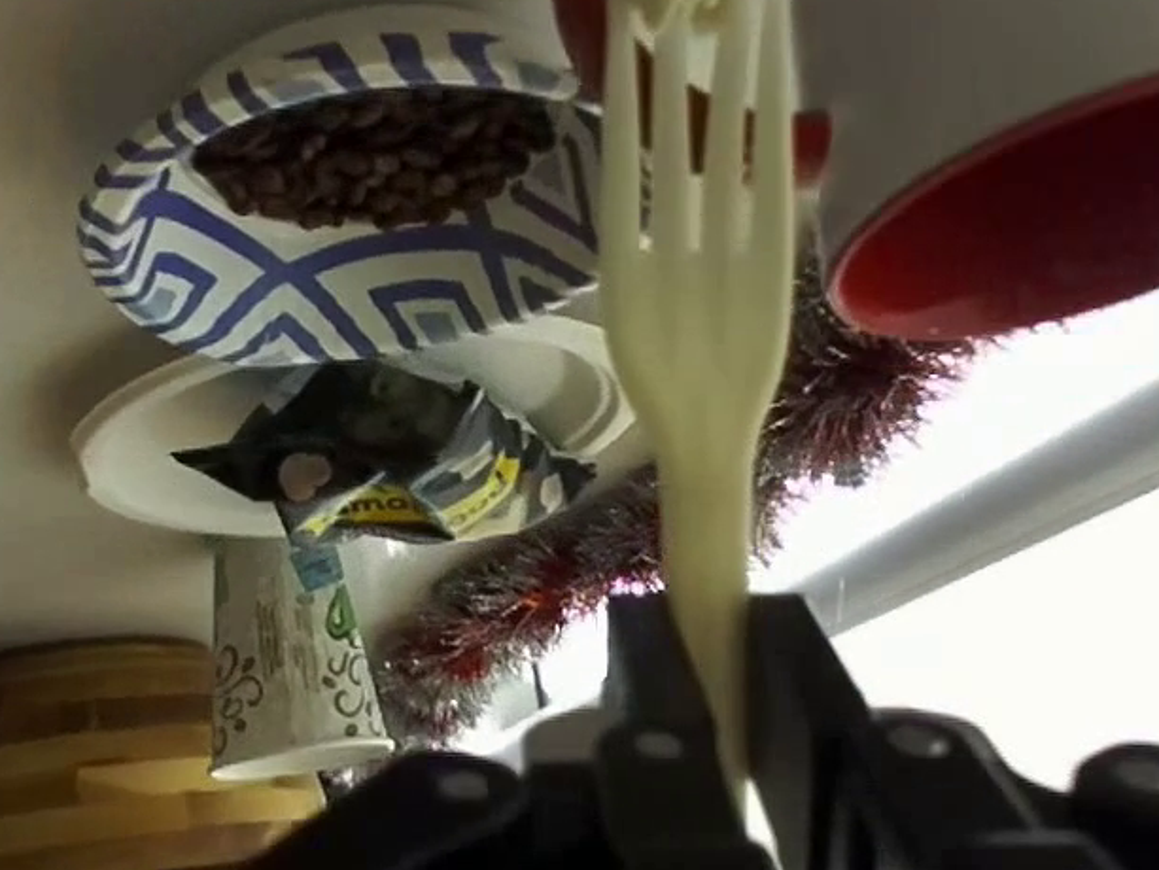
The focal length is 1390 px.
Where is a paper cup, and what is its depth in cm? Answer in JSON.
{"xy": [284, 672], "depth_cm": 63.4}
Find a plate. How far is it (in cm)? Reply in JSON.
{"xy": [137, 449], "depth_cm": 50.2}
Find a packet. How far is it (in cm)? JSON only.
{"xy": [384, 452], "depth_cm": 44.8}
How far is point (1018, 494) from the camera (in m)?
0.628
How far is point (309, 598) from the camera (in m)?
0.655
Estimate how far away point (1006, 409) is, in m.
0.587
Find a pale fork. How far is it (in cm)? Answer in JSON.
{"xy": [702, 320], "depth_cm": 17.3}
